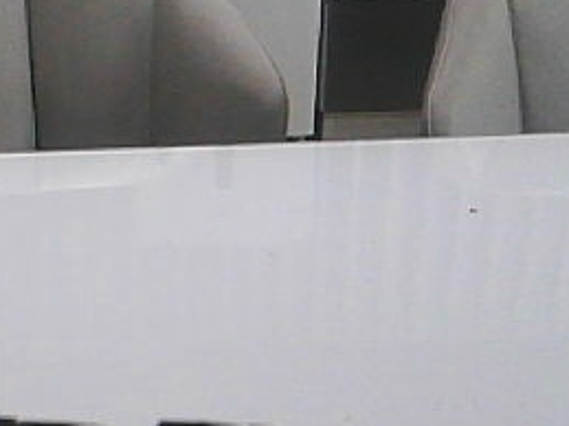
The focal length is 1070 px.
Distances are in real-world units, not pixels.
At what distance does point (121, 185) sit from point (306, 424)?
0.36 metres

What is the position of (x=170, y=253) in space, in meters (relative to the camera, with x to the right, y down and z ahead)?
(-0.072, 0.026, 0.685)

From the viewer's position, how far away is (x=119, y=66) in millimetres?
1132

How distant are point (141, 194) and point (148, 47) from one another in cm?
37.8

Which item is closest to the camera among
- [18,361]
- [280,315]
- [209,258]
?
[18,361]

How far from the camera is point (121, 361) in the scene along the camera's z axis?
0.54 meters

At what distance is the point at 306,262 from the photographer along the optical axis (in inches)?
26.56

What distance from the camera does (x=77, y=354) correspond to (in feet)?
1.80

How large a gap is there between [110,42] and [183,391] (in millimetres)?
684

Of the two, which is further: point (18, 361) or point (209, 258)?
point (209, 258)

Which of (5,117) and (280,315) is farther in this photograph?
(5,117)

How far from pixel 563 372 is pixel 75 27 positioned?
2.415ft

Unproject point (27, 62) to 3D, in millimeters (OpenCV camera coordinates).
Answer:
(-275, -163, 1140)

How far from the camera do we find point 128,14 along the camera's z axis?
3.702ft

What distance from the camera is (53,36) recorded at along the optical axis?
1.14 m

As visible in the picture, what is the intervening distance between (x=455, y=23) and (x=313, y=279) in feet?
1.66

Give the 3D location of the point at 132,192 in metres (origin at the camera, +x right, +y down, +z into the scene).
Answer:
(-0.112, -0.016, 0.794)

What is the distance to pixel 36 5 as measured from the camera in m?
1.14

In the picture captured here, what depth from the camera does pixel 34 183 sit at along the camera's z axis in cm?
81.1

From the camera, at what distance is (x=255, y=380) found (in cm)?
52.8

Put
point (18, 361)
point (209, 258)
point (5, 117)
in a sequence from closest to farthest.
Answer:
point (18, 361) < point (209, 258) < point (5, 117)

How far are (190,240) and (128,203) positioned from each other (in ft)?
0.29

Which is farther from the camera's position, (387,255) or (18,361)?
(387,255)
